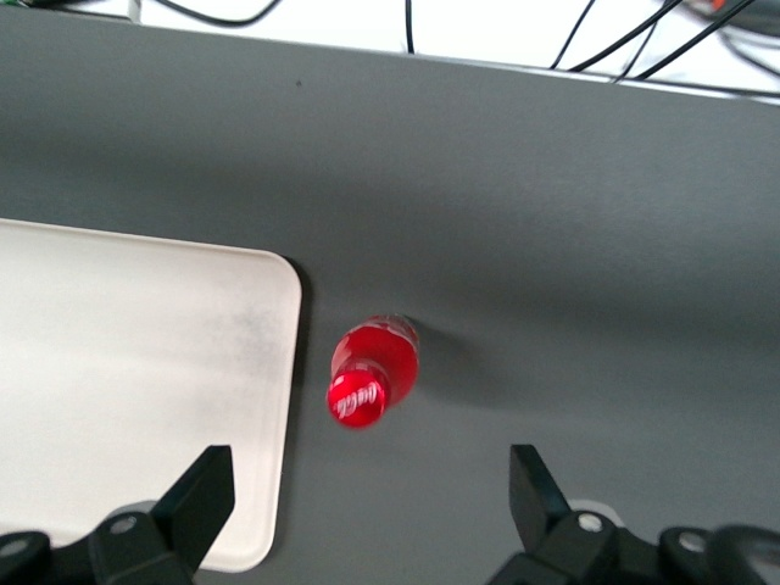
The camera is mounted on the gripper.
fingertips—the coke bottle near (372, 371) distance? 59 millimetres.
